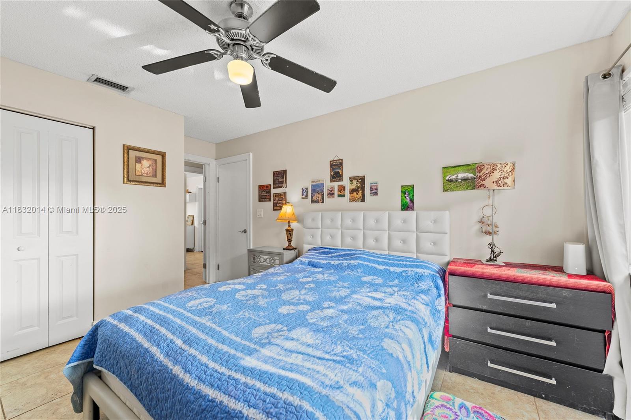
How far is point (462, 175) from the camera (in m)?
2.27
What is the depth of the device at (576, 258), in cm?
165.5
